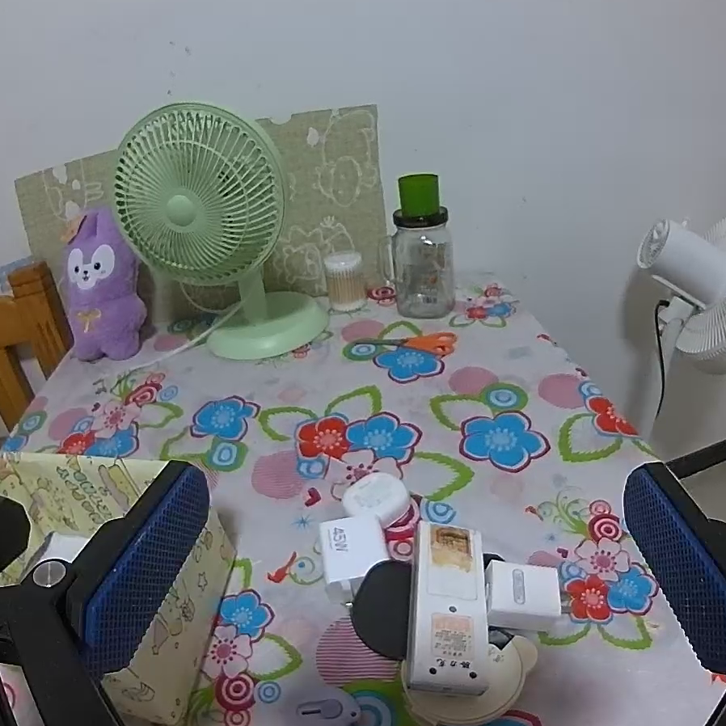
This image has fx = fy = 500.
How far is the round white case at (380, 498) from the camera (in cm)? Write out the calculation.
Physical size ≈ 5.2 cm
Edge pixels: (346, 488), (409, 507)
Size in the image = √((409 − 346)² + (507 − 488)²) = 66 px
Distance = focal length × physical size ÷ size in the image = 500 × 5.2 ÷ 66 = 39.4 cm
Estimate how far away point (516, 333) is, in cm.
62.7
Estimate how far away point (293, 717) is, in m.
0.222
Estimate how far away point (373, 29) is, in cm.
62.6
